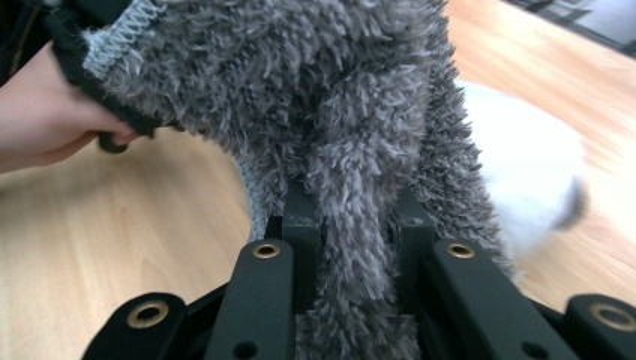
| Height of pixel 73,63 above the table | 13.1 cm |
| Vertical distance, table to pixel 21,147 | 8.5 cm |
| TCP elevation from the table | 13.6 cm |
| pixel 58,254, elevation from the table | 0.0 cm |
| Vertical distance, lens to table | 23.5 cm |
